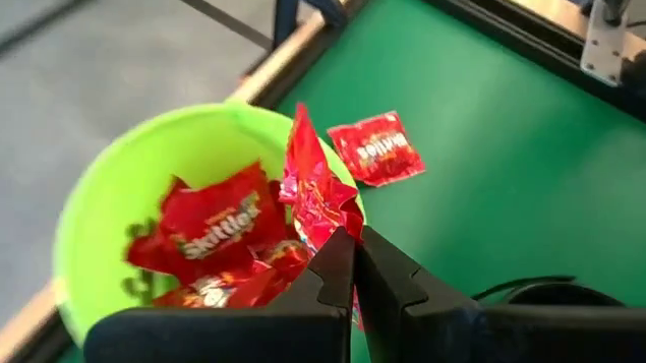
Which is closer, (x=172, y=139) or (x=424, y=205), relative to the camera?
(x=172, y=139)

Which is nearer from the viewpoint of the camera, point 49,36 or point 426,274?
point 426,274

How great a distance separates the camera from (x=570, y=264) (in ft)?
1.048

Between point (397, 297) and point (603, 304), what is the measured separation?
194 mm

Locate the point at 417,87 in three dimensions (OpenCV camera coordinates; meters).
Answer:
(0.110, -0.109, 0.383)

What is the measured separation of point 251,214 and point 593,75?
1.542ft

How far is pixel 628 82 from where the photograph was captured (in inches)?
16.27

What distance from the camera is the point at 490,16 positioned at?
1.453 feet

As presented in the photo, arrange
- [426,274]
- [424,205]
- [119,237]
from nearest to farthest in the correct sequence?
[426,274], [119,237], [424,205]

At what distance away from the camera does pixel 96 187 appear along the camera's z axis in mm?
162

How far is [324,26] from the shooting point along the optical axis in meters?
0.381

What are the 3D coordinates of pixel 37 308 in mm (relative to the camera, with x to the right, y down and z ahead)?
(-193, 86, 221)

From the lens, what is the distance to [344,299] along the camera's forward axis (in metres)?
0.060

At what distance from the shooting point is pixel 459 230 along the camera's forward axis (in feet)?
1.034

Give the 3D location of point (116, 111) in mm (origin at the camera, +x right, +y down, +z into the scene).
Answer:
(-780, -265, 1245)

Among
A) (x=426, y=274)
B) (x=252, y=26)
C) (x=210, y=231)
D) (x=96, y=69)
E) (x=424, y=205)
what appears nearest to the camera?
(x=426, y=274)

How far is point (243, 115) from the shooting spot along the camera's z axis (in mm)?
196

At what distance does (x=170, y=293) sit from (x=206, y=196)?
6.7cm

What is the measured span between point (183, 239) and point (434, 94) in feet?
1.029

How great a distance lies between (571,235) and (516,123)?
13.8cm

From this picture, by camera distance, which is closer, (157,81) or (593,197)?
(593,197)

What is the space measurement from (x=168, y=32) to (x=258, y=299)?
159.4cm

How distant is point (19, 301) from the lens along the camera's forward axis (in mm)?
946
